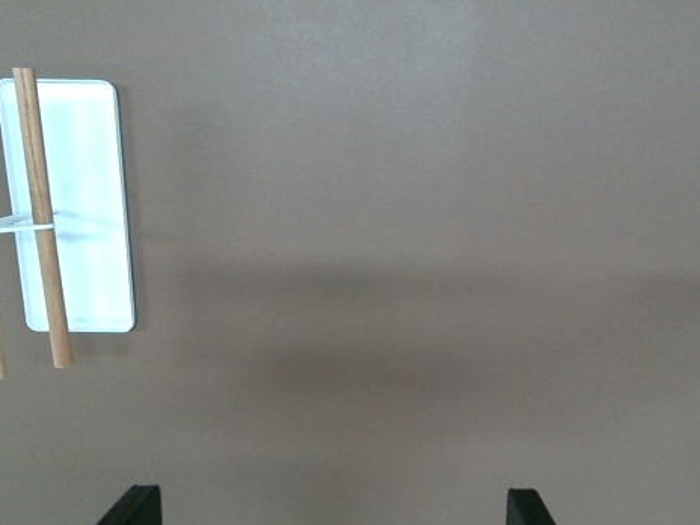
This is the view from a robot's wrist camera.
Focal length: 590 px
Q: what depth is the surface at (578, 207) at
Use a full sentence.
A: The image puts the surface at (578, 207) at a depth of 54.9 centimetres.
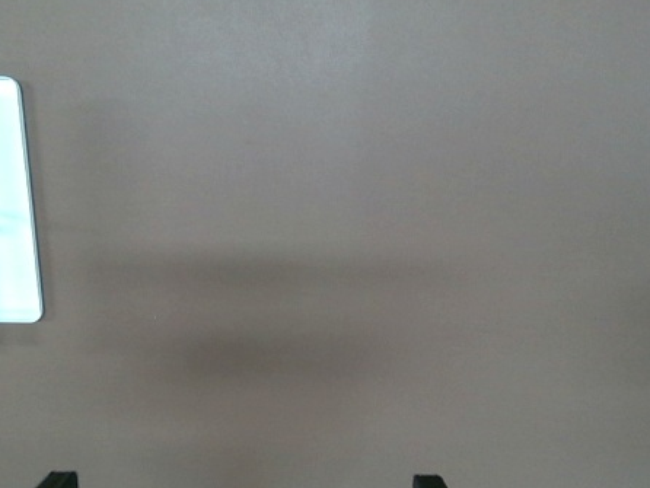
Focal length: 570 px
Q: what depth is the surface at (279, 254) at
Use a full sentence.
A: The image puts the surface at (279, 254) at a depth of 56.2 centimetres.
